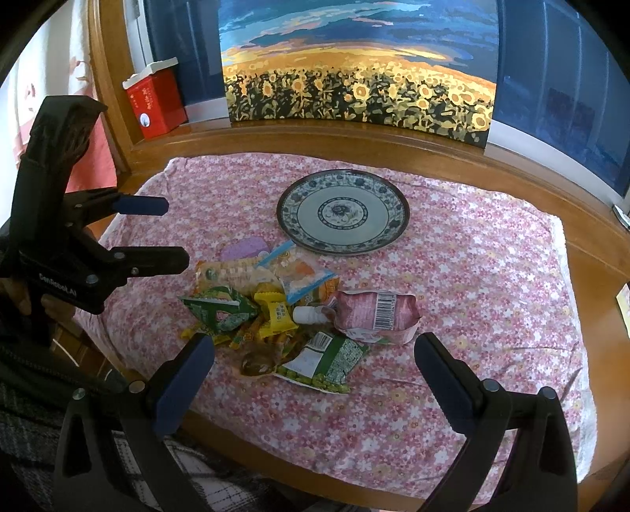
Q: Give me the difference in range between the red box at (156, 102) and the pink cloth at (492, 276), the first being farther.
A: 190 millimetres.
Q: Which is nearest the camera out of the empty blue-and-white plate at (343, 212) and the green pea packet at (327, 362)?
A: The green pea packet.
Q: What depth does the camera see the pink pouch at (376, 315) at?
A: 154 millimetres.
